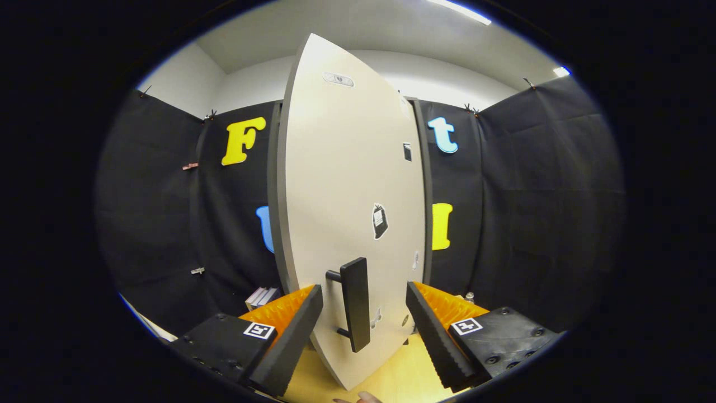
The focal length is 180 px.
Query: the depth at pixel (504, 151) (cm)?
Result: 85.3
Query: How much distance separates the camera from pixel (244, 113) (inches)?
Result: 32.5
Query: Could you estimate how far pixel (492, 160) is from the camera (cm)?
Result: 97.6
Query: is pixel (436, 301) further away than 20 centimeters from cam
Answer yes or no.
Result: No
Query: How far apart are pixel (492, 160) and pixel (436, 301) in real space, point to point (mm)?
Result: 1283
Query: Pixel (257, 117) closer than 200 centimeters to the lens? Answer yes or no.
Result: Yes
